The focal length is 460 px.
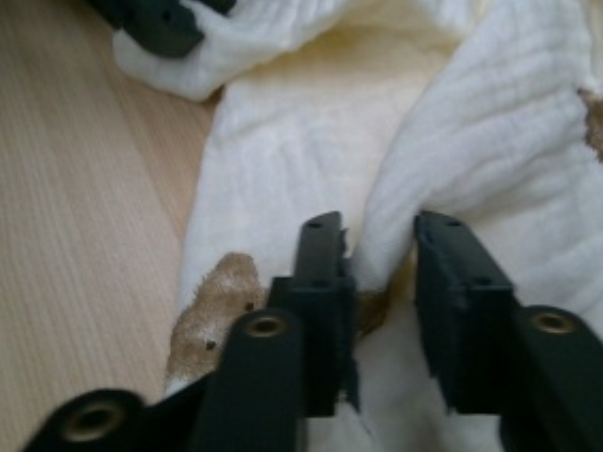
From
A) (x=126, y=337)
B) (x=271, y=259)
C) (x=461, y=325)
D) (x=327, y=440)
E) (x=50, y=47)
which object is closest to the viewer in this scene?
(x=461, y=325)

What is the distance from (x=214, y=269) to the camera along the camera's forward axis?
11.8cm

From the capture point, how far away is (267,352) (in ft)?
0.209

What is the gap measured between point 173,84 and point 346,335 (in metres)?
0.126

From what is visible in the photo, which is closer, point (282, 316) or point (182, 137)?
point (282, 316)

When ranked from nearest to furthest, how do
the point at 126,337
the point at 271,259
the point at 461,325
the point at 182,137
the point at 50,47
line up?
the point at 461,325 < the point at 271,259 < the point at 126,337 < the point at 182,137 < the point at 50,47

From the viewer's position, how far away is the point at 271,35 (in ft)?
0.502

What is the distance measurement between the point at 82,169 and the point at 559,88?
0.158m

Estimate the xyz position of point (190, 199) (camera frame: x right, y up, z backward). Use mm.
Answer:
(-36, 9, -155)

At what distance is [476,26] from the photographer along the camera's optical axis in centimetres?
13.7

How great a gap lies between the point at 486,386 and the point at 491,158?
0.206ft

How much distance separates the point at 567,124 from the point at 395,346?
80 mm

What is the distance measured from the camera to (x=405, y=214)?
0.106 metres

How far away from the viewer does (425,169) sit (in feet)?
0.367

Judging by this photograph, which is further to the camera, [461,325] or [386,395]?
[386,395]

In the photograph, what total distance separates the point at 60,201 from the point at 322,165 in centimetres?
9.3

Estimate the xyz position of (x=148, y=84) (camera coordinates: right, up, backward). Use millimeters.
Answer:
(-57, 53, -177)

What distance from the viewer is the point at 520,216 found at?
11.6cm

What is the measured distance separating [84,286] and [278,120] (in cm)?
7.9

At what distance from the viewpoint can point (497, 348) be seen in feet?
0.231

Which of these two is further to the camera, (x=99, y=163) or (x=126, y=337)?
(x=99, y=163)

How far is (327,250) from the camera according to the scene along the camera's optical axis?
0.086 meters

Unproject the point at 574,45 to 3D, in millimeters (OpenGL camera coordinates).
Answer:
(81, 53, -129)
